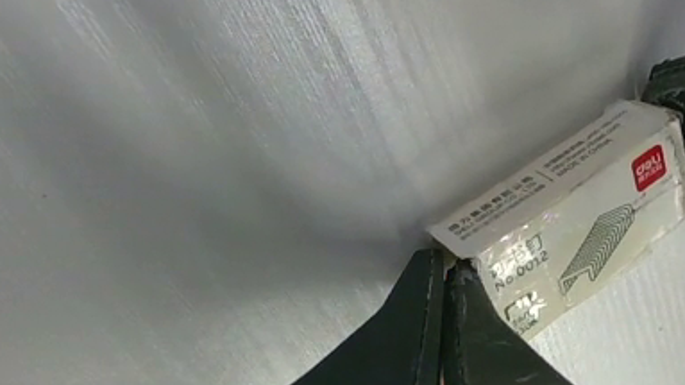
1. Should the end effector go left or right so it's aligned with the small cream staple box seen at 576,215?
Right.
